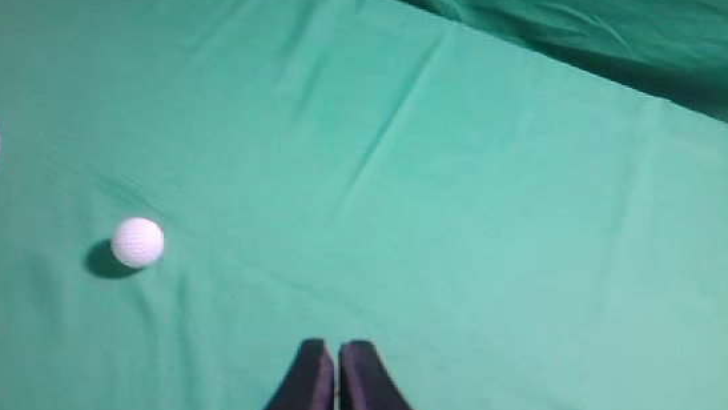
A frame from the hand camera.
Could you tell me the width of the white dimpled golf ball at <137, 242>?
4.0 centimeters
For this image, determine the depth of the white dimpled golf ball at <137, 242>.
52.8 centimeters
